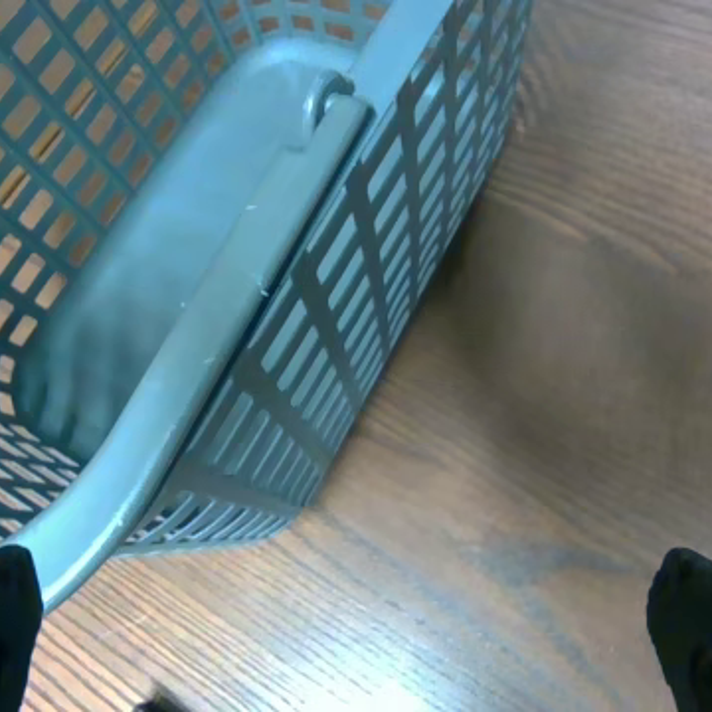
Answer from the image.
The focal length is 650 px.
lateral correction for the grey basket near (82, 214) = left by 17.8 centimeters
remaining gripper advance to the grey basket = 36.9 centimeters
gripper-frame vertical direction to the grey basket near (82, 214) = down
